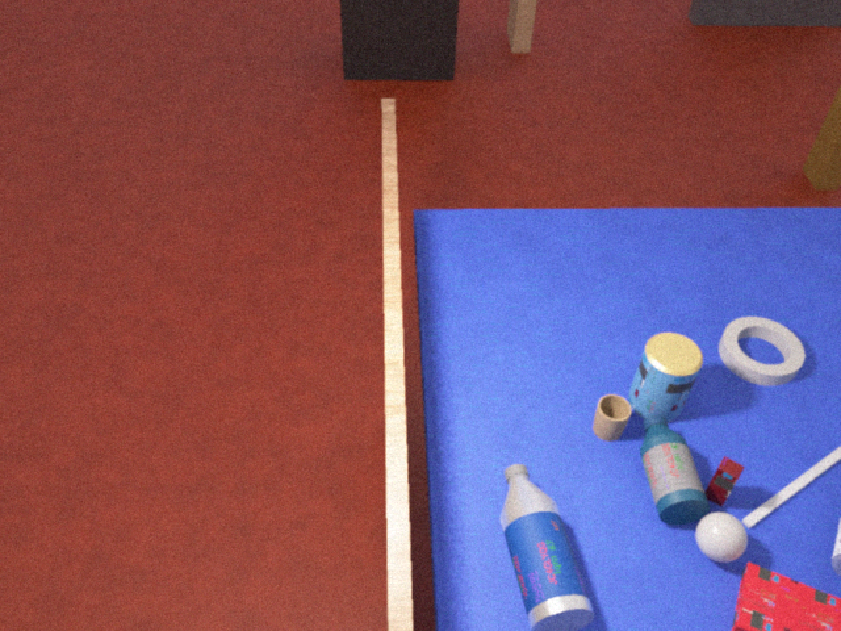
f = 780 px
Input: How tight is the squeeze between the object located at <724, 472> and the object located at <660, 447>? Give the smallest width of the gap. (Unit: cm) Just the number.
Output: 1.3
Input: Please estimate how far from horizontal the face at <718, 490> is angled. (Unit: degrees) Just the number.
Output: 90
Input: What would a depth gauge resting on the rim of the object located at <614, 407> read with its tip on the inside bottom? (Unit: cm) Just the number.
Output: 4.2
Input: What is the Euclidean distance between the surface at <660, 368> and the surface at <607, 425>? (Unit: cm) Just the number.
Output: 10.0
